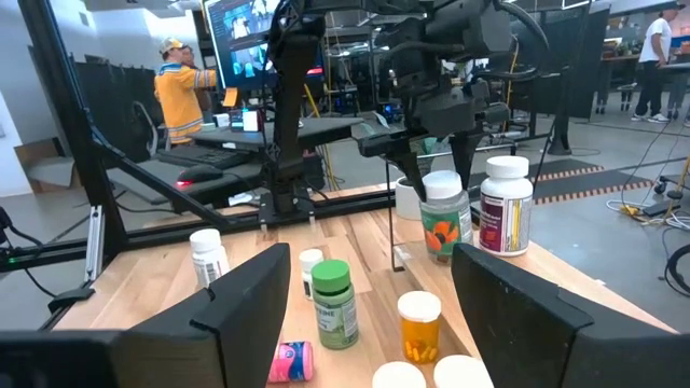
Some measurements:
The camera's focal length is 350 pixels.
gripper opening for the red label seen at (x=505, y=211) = 61 mm
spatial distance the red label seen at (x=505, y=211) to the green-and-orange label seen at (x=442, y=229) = 87 mm
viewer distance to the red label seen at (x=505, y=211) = 455 mm
